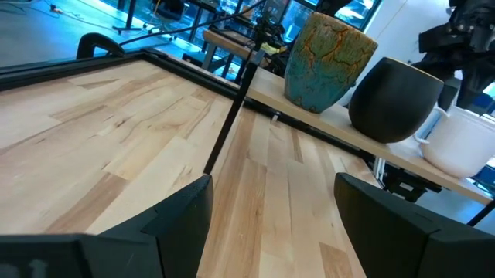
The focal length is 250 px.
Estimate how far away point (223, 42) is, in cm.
193.5
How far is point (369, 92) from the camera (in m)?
0.360
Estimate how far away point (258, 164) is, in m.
0.478
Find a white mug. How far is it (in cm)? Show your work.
Location: (458, 147)
Edges: (439, 167), (475, 113)
Apparent size = √((475 - 439)² + (167 - 113)²) = 65 px
Actual size ≈ 9.0 cm
Distance from the camera = focal length × actual size / apparent size = 250 × 9.0 / 65 = 34.6 cm
